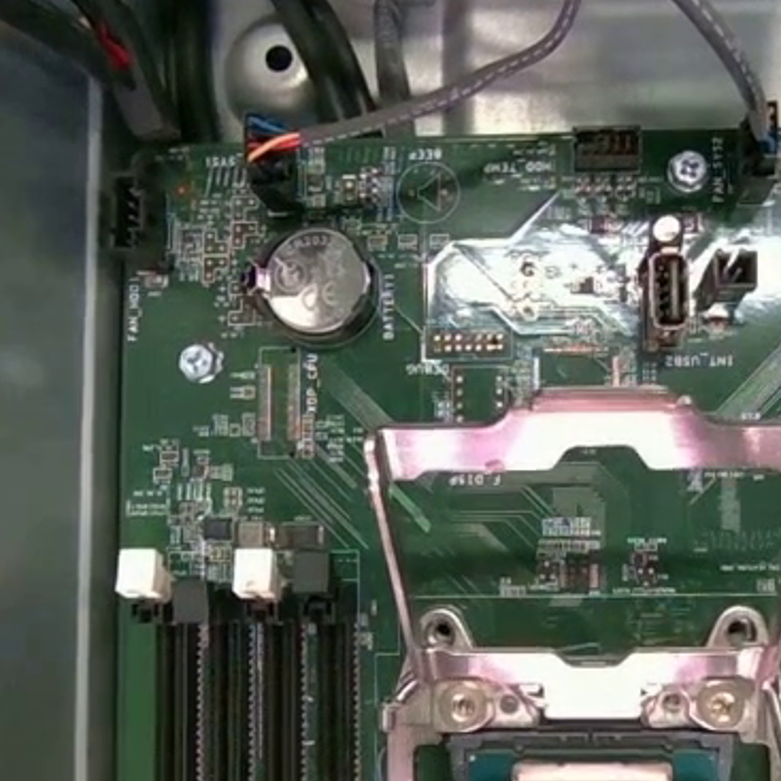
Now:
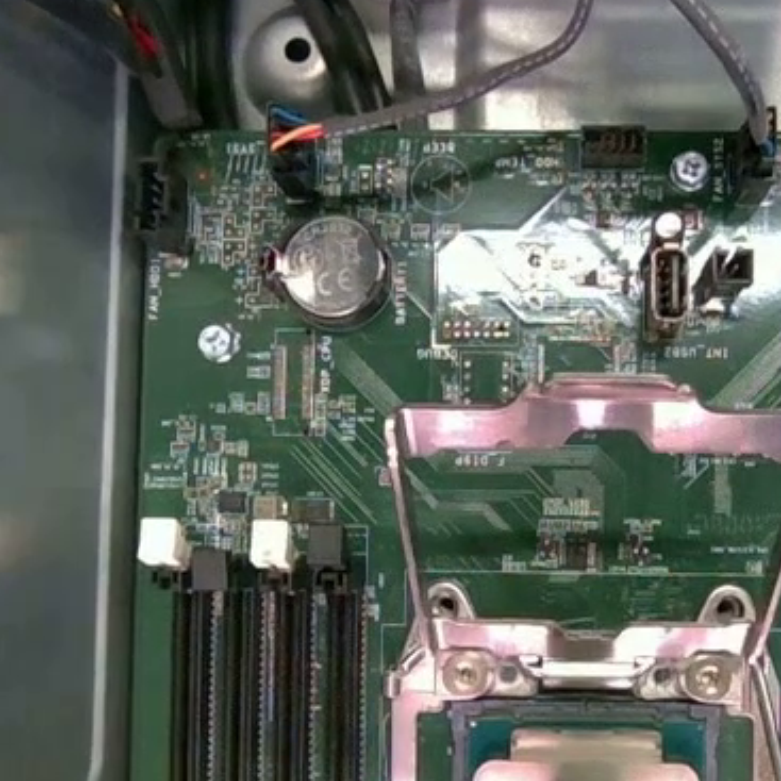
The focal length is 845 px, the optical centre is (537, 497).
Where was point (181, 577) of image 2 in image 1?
[163, 610]
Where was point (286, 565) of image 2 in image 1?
[271, 594]
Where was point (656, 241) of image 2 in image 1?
[654, 246]
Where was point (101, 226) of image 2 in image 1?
[75, 245]
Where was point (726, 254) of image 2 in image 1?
[728, 257]
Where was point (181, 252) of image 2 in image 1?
[161, 269]
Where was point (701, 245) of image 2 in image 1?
[701, 249]
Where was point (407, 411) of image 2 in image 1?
[388, 432]
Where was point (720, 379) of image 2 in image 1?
[725, 389]
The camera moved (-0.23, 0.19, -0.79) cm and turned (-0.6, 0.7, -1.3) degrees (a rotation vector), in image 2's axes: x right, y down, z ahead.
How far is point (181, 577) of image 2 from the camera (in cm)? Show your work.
Same point in image 1: (163, 610)
Lens distortion: small
With the camera's turn undone = (163, 610) rotated by (0.6, -0.7, 1.3) degrees = (149, 593)
Disparity in x = 149 − 181 = -32 px
Pixels from centre = 149 − 537 = -388 px
Depth = (focal length × move right − pixels from centre × move ahead) ÷ disparity = (845 × (-0.23) − (-388) × (-0.79)) ÷ (-32) = (-194.35 − 306.52) ÷ (-32) = -500.87 ÷ (-32) = 15.7 cm
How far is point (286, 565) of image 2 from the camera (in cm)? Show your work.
Same point in image 1: (271, 594)
Lens distortion: small
With the camera's turn undone = (271, 594) rotated by (0.6, -0.7, 1.3) degrees = (258, 579)
Disparity in x = 258 − 286 = -28 px
Pixels from centre = 258 − 537 = -279 px
Depth = (focal length × move right − pixels from centre × move ahead) ÷ disparity = (845 × (-0.23) − (-279) × (-0.79)) ÷ (-28) = (-194.35 − 220.41) ÷ (-28) = -414.76 ÷ (-28) = 14.8 cm
